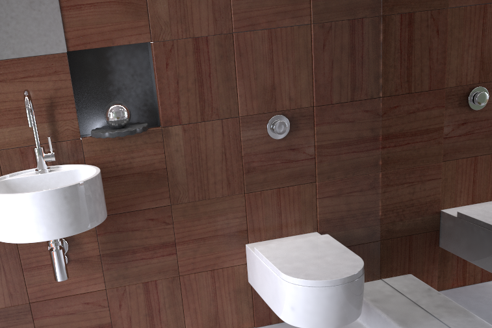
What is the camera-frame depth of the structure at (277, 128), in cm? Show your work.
Opposite edges: (278, 114), (278, 139)
Actual size parallel to the image plane ≈ 10.0 cm
Size in pixels = 139 - 114 = 25 px
Focal length ≈ 580 px
Distance from the camera = focal length · actual size / size in pixels = 580 · 10.0 / 25 = 232.0 cm
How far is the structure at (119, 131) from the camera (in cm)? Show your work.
Opposite edges: (91, 132), (147, 128)
Actual size parallel to the image plane ≈ 21.8 cm
Size in pixels = √((147 - 91)² + (132 - 128)²) = 56 px
Distance from the camera = focal length · actual size / size in pixels = 580 · 21.8 / 56 = 225.8 cm
